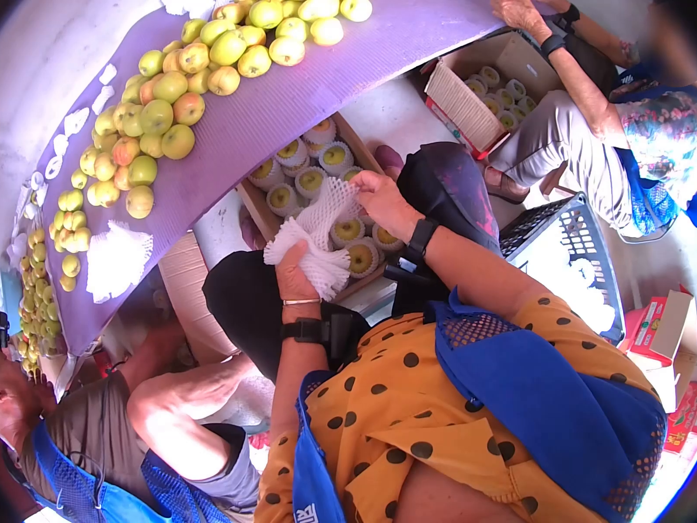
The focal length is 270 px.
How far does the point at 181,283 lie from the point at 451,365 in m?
0.674

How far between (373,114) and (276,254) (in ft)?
2.112

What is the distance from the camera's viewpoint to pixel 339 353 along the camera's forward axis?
15.27 inches

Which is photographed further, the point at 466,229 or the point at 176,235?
the point at 176,235

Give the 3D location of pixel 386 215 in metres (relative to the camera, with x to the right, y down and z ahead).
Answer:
(0.053, -0.063, 0.364)

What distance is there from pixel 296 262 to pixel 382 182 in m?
0.172

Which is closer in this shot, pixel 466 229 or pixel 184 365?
pixel 466 229

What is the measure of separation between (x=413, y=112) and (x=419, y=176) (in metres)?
0.563

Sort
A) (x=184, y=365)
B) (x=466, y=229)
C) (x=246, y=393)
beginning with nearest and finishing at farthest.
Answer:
(x=466, y=229) < (x=184, y=365) < (x=246, y=393)

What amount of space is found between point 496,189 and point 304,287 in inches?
26.99

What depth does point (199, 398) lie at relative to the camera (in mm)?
422

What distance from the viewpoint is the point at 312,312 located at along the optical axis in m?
0.393

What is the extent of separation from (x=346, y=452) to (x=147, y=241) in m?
0.478

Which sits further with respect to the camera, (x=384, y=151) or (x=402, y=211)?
(x=384, y=151)

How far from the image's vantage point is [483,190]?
1.154ft

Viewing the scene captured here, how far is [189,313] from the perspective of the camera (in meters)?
0.604

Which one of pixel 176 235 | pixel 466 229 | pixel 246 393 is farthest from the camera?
pixel 246 393

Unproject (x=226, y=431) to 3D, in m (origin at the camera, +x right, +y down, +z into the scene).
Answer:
(-0.286, 0.408, 0.494)

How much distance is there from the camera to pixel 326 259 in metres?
0.403

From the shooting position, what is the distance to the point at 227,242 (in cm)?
84.2

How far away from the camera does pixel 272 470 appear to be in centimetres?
22.5

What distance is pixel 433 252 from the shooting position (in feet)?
1.145

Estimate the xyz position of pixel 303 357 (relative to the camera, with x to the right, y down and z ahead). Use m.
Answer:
(-0.062, 0.133, 0.351)
